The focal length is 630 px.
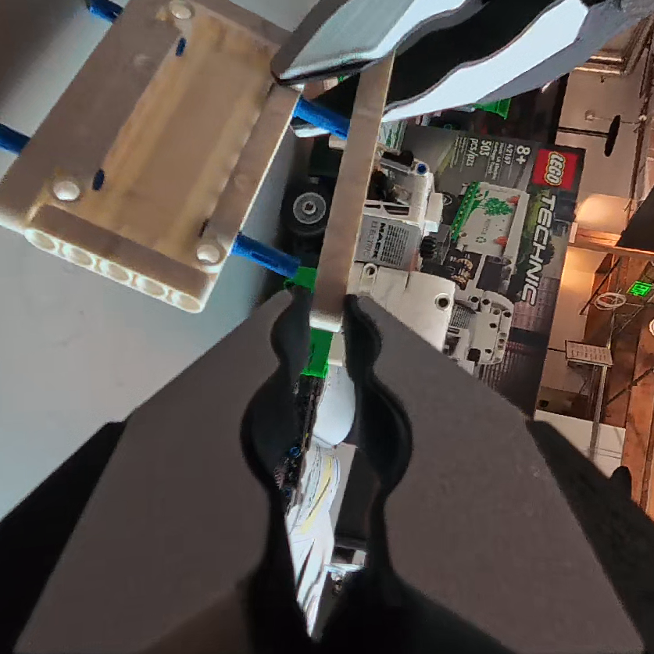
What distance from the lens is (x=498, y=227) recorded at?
654 mm

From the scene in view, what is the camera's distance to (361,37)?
0.16m

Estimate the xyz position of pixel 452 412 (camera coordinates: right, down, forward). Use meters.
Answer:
(0.019, 0.014, 0.096)

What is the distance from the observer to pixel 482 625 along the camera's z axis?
64 millimetres

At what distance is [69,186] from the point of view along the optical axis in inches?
5.36

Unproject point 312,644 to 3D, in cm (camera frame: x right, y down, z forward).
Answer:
(-0.3, 7.0, 13.3)

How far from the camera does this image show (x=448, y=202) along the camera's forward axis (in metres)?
0.67

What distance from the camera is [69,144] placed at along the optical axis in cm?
14.0

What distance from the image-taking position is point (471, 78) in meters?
0.19

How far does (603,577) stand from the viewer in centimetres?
6.9

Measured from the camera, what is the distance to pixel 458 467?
85 mm
